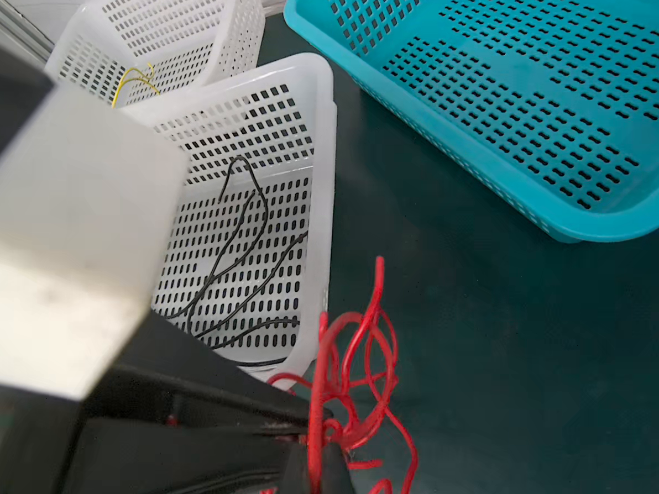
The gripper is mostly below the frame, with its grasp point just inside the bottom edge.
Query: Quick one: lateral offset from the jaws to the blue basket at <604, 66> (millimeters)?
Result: Right by 249 mm.
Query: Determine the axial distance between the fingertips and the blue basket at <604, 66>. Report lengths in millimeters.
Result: About 291 mm.
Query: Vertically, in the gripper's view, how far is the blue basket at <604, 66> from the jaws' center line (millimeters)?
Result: Up by 81 mm.
